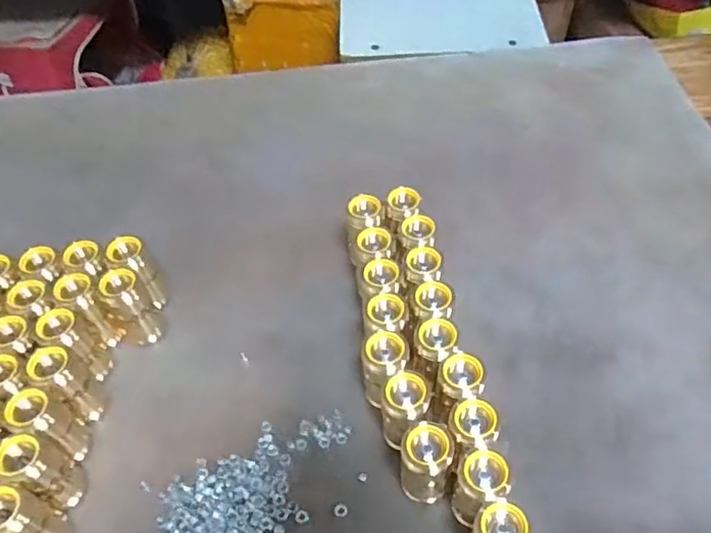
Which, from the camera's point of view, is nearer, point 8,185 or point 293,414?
point 293,414

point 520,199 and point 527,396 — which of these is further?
point 520,199

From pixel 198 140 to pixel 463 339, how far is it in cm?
34.2

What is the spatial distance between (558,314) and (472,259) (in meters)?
0.09

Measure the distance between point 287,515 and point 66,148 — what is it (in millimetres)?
448

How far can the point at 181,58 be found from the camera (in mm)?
1555

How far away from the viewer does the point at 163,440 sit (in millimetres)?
419

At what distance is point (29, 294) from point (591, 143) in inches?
19.88

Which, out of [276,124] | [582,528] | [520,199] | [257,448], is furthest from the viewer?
[276,124]

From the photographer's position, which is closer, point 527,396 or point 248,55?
point 527,396

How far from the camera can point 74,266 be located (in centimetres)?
46.2

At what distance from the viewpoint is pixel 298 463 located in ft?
1.32

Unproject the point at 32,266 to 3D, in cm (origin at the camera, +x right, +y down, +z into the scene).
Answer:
(-24.1, 0.1, 46.1)

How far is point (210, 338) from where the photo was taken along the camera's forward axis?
1.546 feet

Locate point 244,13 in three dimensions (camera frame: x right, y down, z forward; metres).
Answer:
(-0.224, -0.513, 1.275)

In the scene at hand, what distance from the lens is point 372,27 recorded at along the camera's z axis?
1028 mm

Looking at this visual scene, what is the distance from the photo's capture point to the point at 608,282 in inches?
19.10

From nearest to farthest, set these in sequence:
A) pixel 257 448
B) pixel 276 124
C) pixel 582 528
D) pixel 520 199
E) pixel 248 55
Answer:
pixel 582 528 < pixel 257 448 < pixel 520 199 < pixel 276 124 < pixel 248 55

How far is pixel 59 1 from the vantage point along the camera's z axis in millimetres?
1527

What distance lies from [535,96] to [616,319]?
0.905 ft

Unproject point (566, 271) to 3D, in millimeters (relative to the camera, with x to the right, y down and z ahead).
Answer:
(179, 5, 495)

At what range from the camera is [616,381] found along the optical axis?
42.9 centimetres

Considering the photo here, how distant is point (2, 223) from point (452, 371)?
458 mm
